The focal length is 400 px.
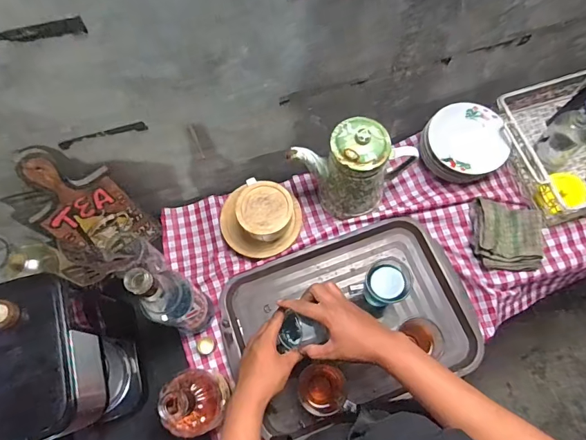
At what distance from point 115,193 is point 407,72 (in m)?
0.530

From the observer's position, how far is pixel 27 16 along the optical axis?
15.49 inches

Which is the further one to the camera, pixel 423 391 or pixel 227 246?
pixel 227 246

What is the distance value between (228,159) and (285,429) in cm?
47.6

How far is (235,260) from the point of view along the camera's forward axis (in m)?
0.761

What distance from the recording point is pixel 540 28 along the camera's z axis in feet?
2.157

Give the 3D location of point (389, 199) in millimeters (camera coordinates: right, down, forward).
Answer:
(196, -42, 812)

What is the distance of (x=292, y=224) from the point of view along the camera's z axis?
0.769 metres

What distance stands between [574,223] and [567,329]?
0.914 meters

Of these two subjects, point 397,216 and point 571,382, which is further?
point 571,382

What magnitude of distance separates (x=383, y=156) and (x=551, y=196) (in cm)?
32.3

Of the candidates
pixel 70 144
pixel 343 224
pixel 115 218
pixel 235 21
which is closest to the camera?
pixel 235 21

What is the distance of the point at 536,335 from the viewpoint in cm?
140.6

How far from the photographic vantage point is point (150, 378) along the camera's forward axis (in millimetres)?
693

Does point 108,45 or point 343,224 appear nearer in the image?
point 108,45

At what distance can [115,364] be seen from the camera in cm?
66.4

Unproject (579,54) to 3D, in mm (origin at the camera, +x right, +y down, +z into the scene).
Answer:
(547, -316, 761)

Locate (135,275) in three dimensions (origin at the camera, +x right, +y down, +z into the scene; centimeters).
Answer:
(-18.9, 6.7, 48.0)

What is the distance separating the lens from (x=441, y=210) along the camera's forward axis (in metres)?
0.781

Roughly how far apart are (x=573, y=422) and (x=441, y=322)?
39.15 inches

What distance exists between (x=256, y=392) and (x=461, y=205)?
0.516 metres

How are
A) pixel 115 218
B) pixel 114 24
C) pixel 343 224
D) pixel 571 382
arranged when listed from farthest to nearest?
pixel 571 382
pixel 343 224
pixel 115 218
pixel 114 24

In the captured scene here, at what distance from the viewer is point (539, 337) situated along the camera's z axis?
1.406m
